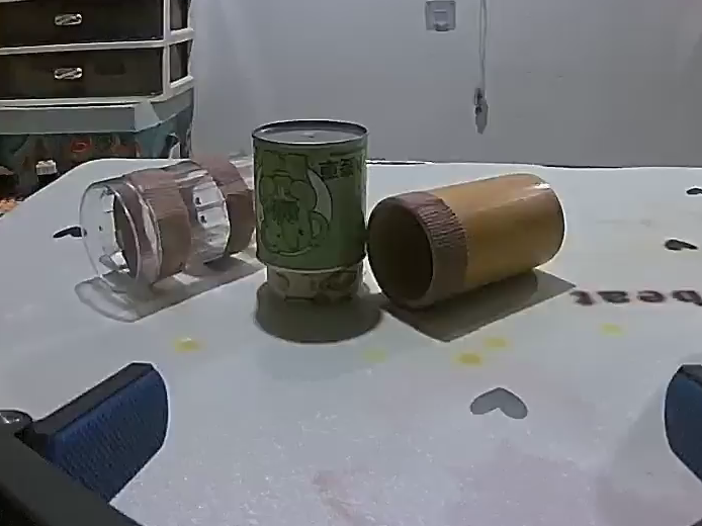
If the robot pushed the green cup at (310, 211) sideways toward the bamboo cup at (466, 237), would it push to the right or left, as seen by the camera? right
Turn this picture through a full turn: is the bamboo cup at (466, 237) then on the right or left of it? right
